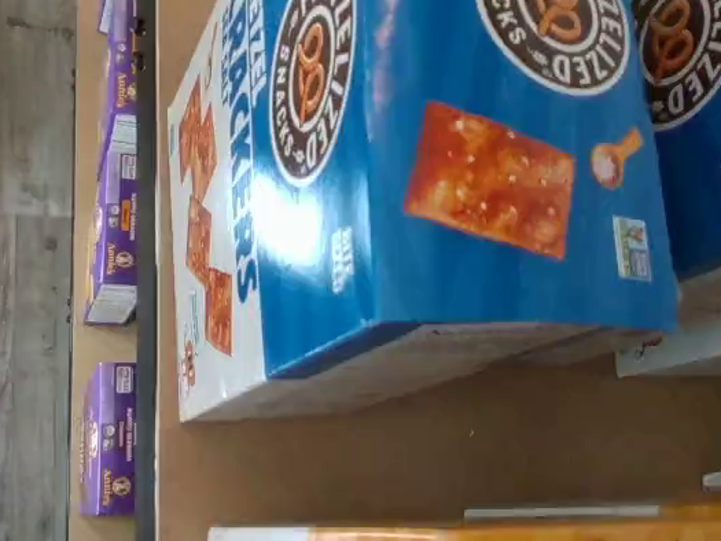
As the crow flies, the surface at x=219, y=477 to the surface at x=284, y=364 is 6 in.
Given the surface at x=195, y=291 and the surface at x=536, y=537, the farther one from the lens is the surface at x=195, y=291.
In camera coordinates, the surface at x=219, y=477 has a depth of 13 in.
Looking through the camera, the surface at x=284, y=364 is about 8 in away.
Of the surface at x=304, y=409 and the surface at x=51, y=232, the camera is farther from the surface at x=51, y=232.
